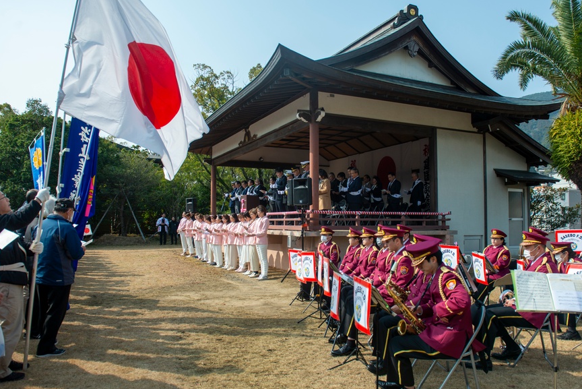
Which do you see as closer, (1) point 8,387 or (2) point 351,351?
(1) point 8,387

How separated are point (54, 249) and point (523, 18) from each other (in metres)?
15.1

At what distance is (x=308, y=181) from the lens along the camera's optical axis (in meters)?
11.1

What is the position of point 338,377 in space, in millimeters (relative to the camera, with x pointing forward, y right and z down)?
(4602, 514, 1978)

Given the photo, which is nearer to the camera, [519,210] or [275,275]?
[275,275]

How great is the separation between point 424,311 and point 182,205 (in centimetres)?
2997

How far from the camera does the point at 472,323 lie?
4286 mm

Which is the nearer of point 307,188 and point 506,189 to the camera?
point 307,188

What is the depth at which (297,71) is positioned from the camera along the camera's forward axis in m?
9.84

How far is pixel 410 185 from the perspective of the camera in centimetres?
1657

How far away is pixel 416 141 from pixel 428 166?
1.85m

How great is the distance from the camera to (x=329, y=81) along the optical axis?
34.0ft

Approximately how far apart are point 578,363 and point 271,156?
15168mm

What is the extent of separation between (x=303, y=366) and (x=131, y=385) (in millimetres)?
1847

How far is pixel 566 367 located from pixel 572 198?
25967 millimetres

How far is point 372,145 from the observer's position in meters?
17.8

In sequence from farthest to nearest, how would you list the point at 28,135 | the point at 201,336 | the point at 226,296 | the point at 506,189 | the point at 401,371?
the point at 28,135
the point at 506,189
the point at 226,296
the point at 201,336
the point at 401,371

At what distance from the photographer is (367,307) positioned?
158 inches

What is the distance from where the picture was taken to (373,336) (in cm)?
506

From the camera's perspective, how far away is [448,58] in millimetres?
14324

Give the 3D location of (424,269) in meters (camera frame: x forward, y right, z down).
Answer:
(4.05, 1.27, 0.71)

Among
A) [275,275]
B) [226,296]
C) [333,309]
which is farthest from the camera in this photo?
[275,275]

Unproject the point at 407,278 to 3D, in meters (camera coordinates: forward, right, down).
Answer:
(4.88, 1.34, 0.96)
